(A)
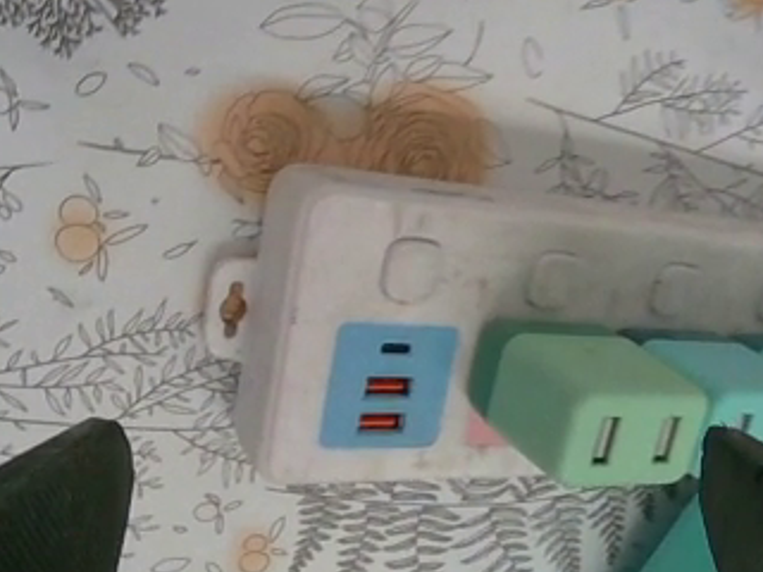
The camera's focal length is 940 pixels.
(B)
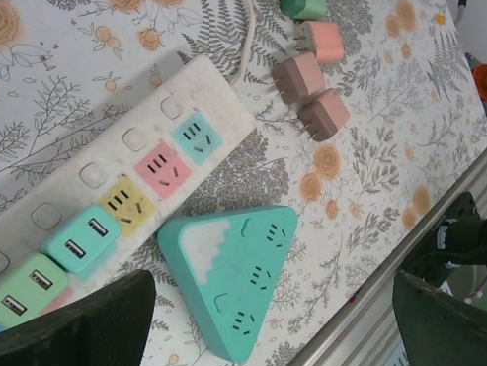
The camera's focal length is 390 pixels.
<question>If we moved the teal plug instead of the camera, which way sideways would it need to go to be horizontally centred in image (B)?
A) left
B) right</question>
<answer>B</answer>
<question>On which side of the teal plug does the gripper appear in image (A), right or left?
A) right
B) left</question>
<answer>B</answer>
